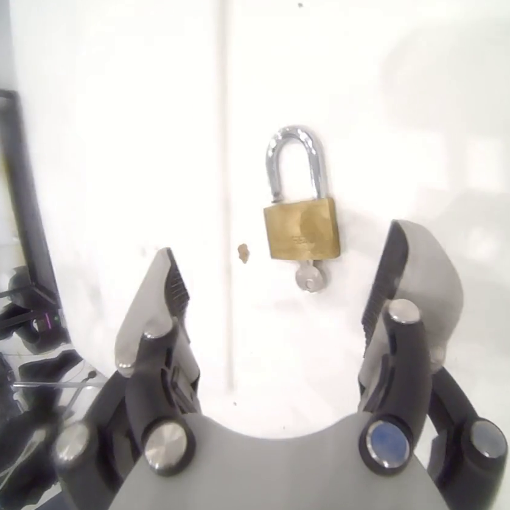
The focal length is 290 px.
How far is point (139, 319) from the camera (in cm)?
9.4
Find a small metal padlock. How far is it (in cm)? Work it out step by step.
Position in the image: (302, 232)
Edges: (287, 126), (311, 292)
Span in pixels = sqrt((311 - 287)**2 + (292 - 126)**2) = 168 px
True span ~ 9.9 cm
Distance = focal length * true span / span in pixels = 290 * 9.9 / 168 = 17.1 cm
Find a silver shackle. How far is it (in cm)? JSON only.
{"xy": [286, 133], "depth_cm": 16.9}
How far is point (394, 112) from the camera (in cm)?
13.4
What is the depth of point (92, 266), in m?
0.366
